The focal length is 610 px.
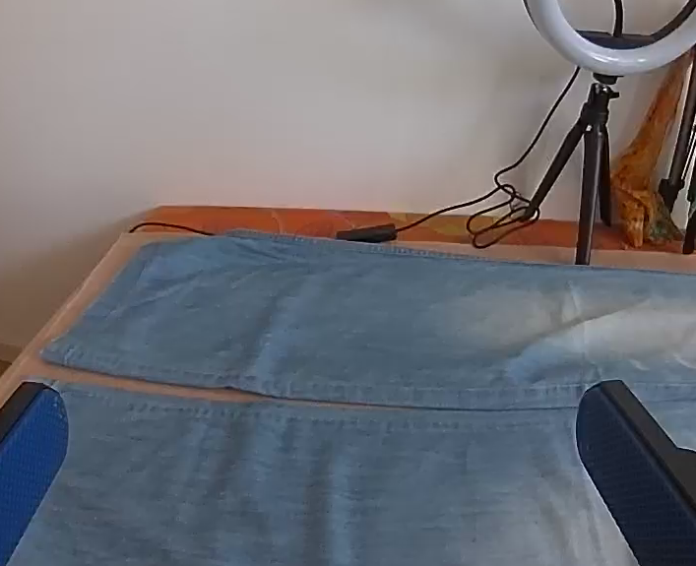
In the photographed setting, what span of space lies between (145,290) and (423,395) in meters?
0.301

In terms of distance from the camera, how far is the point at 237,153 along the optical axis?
2.434 feet

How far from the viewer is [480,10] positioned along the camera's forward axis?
62.0 centimetres

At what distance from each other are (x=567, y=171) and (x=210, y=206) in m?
0.469

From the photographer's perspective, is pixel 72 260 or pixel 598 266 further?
pixel 72 260

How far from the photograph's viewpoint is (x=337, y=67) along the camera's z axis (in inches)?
26.50

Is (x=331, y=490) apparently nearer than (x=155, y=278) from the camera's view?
Yes

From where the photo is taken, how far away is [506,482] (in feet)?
1.281

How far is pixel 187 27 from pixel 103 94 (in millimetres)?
153

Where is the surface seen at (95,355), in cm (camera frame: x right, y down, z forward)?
(-21.9, 6.8, 49.5)

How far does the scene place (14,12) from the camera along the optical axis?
66.6 cm

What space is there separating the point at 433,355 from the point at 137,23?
529 mm

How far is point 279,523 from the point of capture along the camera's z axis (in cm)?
36.2

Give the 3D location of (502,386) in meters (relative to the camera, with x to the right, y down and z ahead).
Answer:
(0.125, 0.085, 0.476)

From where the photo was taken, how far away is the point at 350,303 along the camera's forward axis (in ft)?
1.897

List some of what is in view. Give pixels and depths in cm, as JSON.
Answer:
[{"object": "black tripod", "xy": [595, 134], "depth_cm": 63.4}]

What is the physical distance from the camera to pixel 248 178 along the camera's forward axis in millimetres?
758

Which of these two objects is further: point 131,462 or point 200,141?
point 200,141
